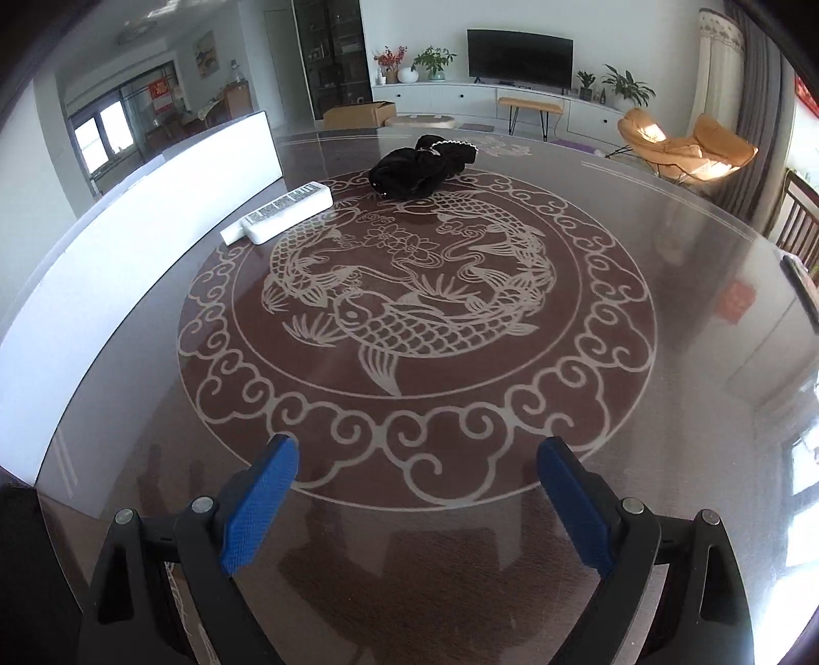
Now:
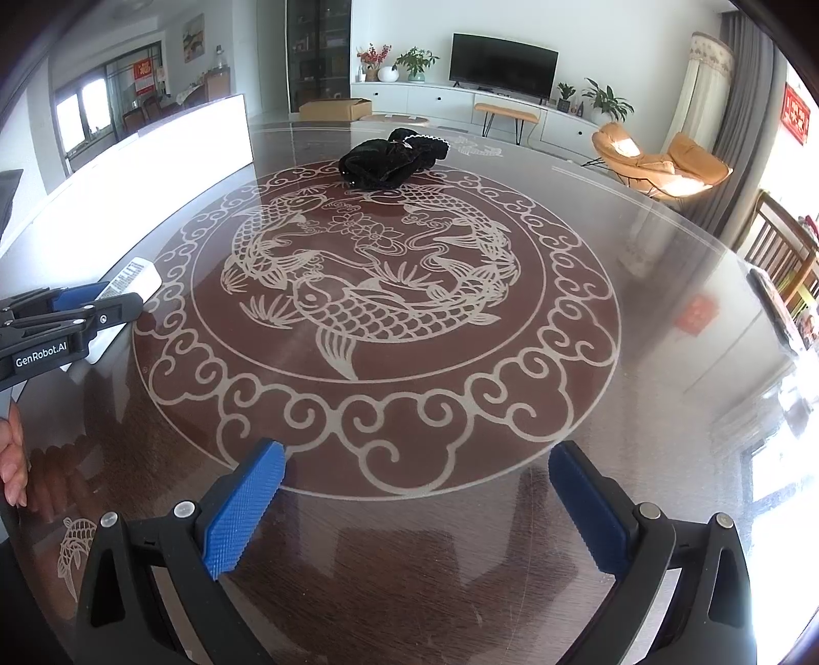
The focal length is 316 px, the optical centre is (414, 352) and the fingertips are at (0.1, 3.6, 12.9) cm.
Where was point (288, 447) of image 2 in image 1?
[336, 462]
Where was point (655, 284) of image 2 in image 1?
[690, 278]
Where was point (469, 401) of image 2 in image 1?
[508, 413]
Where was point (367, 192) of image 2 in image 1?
[400, 202]
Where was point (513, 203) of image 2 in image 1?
[545, 205]
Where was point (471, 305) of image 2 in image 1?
[509, 316]
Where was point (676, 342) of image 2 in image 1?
[712, 339]
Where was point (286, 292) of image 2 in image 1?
[327, 310]
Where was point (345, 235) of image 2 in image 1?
[382, 249]
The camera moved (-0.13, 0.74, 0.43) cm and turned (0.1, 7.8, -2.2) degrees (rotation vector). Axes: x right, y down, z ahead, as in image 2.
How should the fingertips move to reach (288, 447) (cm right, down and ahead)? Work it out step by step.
In image 1: (336, 462)
Lens distortion: small
Without the rotation = (336, 462) rotated by (-0.1, -7.8, 2.2) degrees = (284, 464)
Shift in y = 464 - 447 = 17 px
Pixels from centre = 464 - 352 = 112 px
Depth = (focal length · move down - pixels from centre · move ahead) / shift = (316 · 0.74 - 112 · 0.43) / 17 = (233.84 - 48.16) / 17 = 185.68 / 17 = 10.9 cm
Right of the camera ≈ -4.8 cm
Down from the camera ≈ 3.6 cm
From the fingertips = (right, down, depth) - fingertips = (-4.8, 3.6, 10.9) - (0.1, 3.6, 12.9) = (-4.9, 0.0, -2.0) cm
Between the fingers? maybe
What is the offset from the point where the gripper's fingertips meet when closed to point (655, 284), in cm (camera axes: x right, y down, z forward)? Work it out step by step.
In image 1: (690, 278)
Lens distortion: too large to triangulate
Depth by eye ≈ 20.5 cm
Right of the camera ≈ 20.4 cm
Down from the camera ≈ -5.7 cm
From the fingertips = (right, down, depth) - fingertips = (20.4, -5.7, 20.5) - (0.1, 3.6, 12.9) = (20.3, -9.3, 7.6) cm
Between the fingers? no
